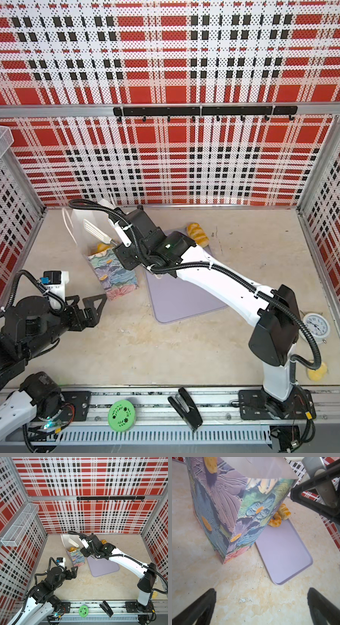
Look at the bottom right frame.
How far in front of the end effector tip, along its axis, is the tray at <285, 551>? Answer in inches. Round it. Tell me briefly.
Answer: 12 inches from the fingertips.
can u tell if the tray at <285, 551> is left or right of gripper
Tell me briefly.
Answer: My answer: right.
